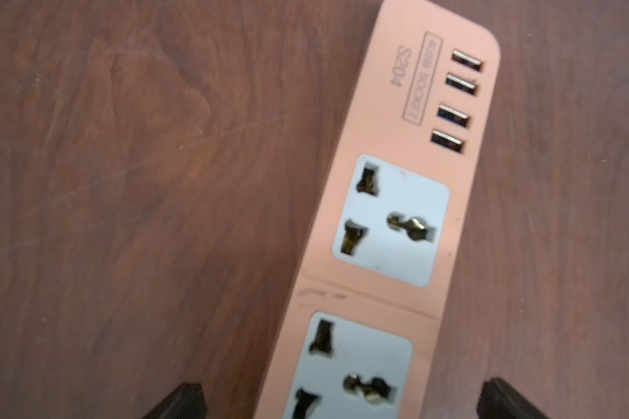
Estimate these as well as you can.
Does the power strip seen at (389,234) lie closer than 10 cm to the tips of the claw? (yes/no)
yes

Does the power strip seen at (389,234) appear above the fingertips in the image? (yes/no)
yes

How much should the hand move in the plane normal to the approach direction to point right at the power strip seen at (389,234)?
right: 1.4 cm, up: 4.1 cm

